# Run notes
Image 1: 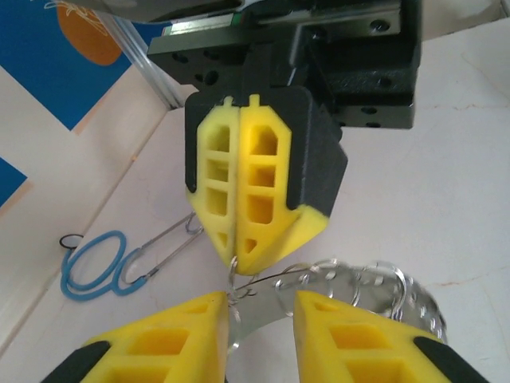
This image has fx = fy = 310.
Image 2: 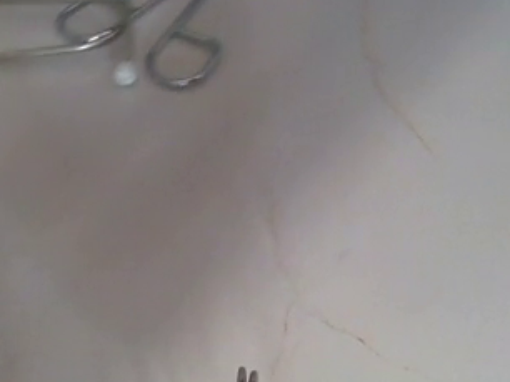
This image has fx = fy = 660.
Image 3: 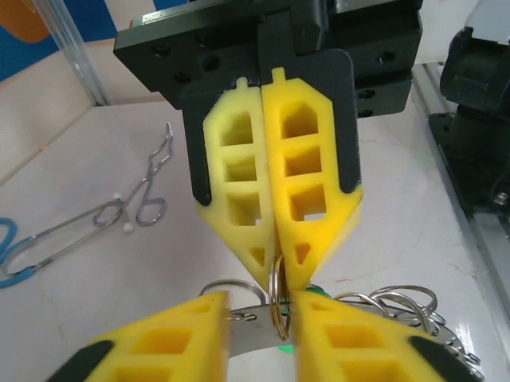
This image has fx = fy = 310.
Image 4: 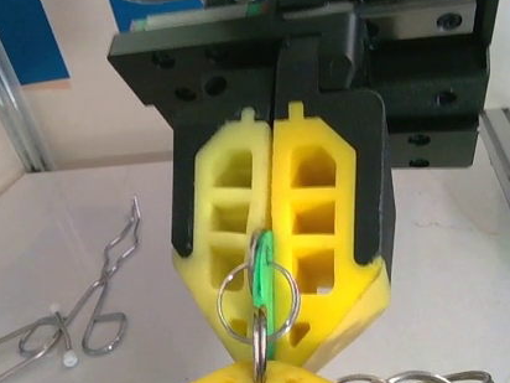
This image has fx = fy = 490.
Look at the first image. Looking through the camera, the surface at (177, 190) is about 55 cm away.
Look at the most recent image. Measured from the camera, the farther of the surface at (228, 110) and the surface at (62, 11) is the surface at (62, 11).
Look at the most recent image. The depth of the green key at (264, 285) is 10 cm.
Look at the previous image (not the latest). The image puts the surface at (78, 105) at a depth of 77 cm.
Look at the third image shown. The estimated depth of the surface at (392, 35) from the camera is 10 cm.
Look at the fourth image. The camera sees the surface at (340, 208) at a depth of 11 cm.
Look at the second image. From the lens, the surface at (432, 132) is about 38 cm away.
